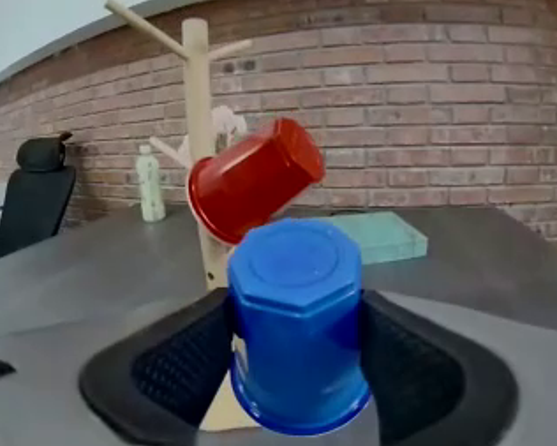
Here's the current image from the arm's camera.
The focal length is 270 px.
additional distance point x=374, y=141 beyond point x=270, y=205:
0.52 meters
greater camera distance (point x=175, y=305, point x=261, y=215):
Point x=261, y=215
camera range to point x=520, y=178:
0.61 meters
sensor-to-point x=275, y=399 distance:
0.12 meters
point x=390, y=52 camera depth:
0.59 meters
